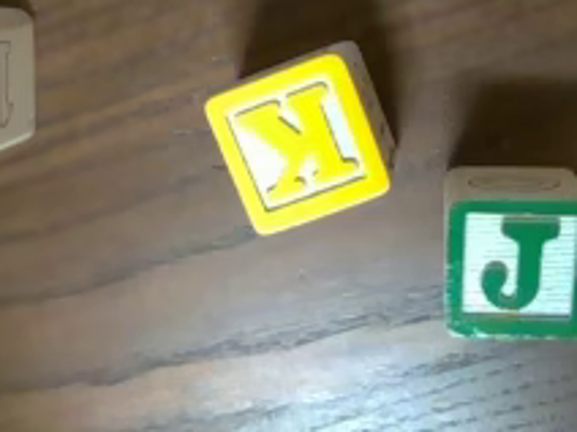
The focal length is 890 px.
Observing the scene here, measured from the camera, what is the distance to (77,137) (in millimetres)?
218

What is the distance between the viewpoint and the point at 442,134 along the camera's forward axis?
20.3cm

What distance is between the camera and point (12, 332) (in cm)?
23.6

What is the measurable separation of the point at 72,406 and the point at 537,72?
0.481 feet

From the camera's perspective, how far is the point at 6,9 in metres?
0.207

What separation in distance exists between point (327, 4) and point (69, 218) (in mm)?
83

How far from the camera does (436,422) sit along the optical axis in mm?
223

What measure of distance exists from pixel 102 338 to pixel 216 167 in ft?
0.183

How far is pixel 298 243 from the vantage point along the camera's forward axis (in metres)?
0.216

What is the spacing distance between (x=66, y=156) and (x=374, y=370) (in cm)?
9.2

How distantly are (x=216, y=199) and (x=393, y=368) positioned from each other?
2.40 inches

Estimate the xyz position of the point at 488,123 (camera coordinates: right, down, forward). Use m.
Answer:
(0.046, -0.021, 0.200)

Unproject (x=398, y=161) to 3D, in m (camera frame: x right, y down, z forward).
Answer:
(0.026, -0.013, 0.206)

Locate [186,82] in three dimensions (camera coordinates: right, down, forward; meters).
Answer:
(-0.023, -0.031, 0.210)

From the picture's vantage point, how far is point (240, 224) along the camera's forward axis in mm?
217

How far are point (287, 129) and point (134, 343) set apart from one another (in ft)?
0.272

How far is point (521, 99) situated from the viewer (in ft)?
0.648

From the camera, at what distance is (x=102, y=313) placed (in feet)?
0.754
